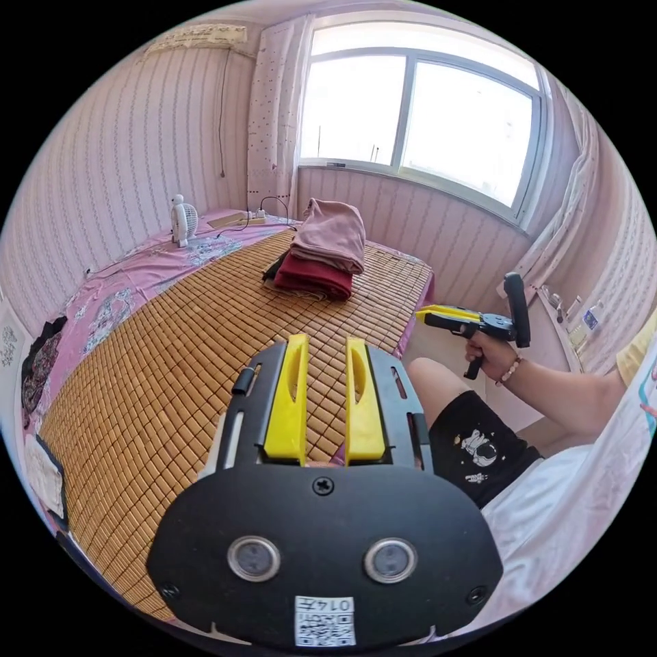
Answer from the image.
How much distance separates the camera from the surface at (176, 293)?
779 millimetres
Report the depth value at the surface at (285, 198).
1910 millimetres
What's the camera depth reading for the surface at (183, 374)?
513 millimetres
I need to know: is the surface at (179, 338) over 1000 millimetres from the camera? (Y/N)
N
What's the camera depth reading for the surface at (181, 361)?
546 millimetres
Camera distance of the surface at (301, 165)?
1711 millimetres
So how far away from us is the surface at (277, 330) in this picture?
677 millimetres
